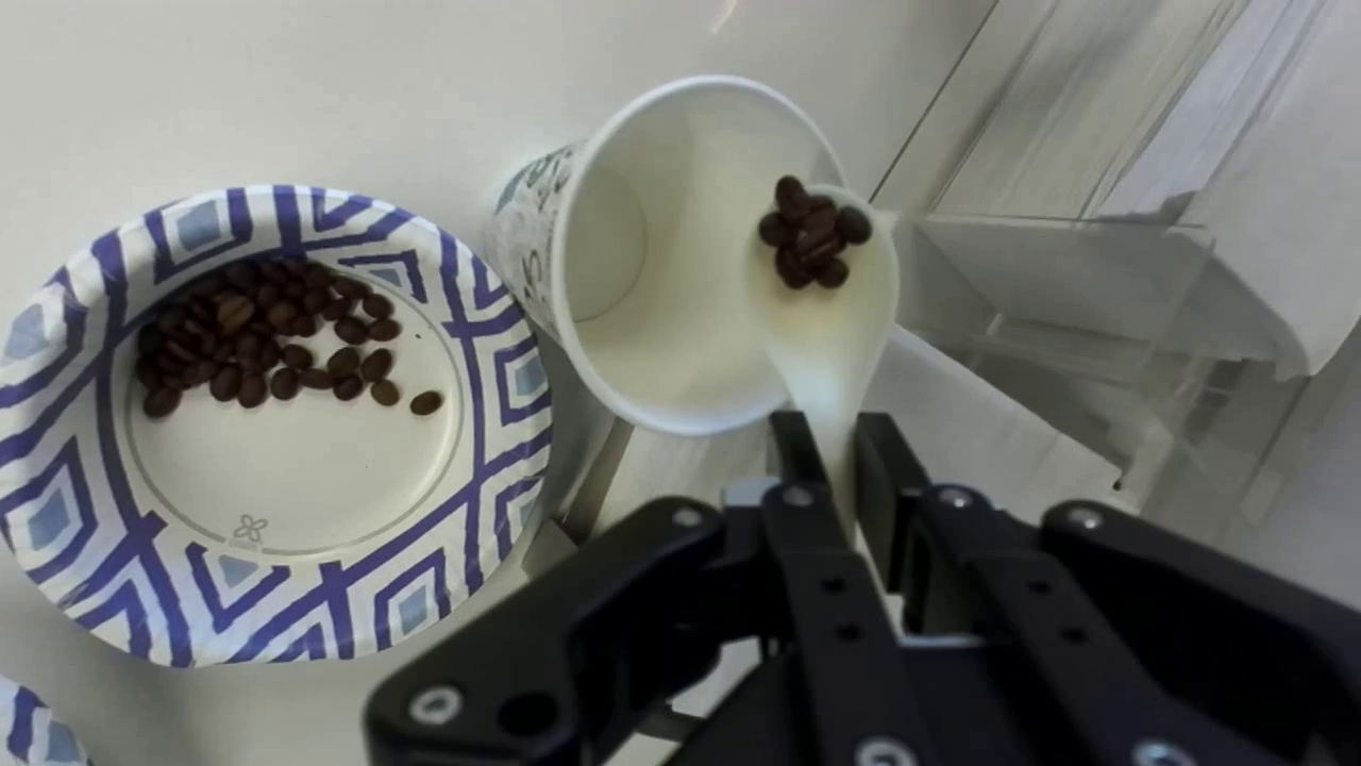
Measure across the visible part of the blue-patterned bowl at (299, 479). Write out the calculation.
True span ≈ 14.2 cm
Opposite edges: (275, 186), (275, 662)
Span in the image = 662 - 186 = 476 px
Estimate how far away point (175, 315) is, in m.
0.23
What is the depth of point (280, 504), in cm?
26.3
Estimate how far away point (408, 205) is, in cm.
26.3
